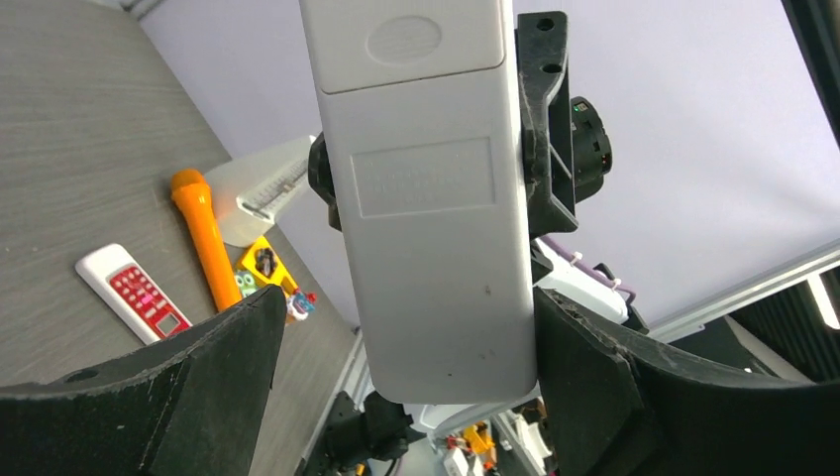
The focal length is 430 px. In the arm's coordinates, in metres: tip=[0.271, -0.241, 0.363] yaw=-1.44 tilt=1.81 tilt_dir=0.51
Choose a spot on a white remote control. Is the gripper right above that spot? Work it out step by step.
White remote control: at (109, 270)
Spot straight below the gripper: (410, 291)
Gap right in the image ≈ -0.064 m
Gap up in the image ≈ 0.257 m
Image right, in the arm's axes = (cos(yaw), sin(yaw)) = (cos(-1.44), sin(-1.44)) = (0.130, -0.991)
Image up, in the arm's axes = (-sin(yaw), cos(yaw)) = (0.991, 0.130)
Move = gap right × image right + gap up × image up = -0.064 × (0.130, -0.991) + 0.257 × (0.991, 0.130) = (0.246, 0.097) m
Target = tip + move = (0.271, -0.241) + (0.246, 0.097) = (0.517, -0.144) m
Distance to move = √(0.246² + 0.097²) = 0.264 m
Lined up (within 0.02 m)? 0.264 ≥ 0.02, so no
